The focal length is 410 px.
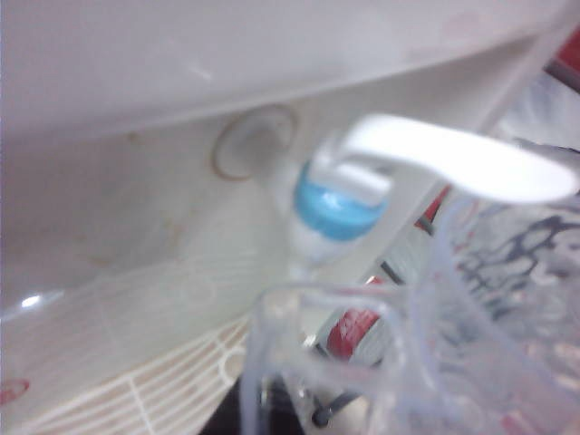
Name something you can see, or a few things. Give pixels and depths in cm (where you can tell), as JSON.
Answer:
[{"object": "vertical switch", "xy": [453, 159], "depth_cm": 9.2}, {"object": "cold water outlet", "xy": [337, 204]}, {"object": "drip grille", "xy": [137, 399], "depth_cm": 24.2}]

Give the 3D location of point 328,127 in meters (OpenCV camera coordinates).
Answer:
(0.012, -0.035, 0.157)

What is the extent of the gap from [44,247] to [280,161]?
0.077 meters

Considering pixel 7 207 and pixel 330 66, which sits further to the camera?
pixel 7 207

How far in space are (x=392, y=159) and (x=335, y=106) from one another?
0.213 feet

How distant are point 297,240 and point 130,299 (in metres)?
0.103

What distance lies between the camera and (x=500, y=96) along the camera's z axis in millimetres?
130

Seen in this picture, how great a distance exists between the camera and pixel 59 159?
0.343 ft

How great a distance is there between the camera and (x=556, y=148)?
0.400 m

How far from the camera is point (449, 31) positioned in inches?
3.18

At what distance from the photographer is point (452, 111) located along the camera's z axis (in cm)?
13.8

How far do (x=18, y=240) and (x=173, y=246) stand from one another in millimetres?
57

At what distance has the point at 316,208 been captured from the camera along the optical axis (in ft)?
0.320

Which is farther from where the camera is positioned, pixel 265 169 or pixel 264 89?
pixel 265 169

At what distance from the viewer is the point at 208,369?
261 millimetres

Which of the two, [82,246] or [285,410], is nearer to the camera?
[285,410]

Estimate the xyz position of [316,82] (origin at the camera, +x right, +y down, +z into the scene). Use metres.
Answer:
(0.003, -0.023, 0.069)

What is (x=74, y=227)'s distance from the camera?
0.126m
